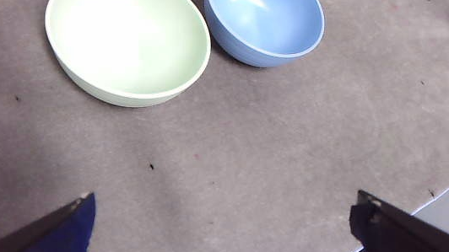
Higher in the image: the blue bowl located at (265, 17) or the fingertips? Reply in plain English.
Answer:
In the image, the blue bowl located at (265, 17) appears higher than the fingertips.
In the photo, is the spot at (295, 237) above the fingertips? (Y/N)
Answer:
N.
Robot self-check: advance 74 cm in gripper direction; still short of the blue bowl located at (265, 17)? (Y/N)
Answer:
N
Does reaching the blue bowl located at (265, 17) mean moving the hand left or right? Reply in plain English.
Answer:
Right.
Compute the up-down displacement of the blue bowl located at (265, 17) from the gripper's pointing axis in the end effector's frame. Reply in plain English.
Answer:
Moving 3.6 cm up aligns it.
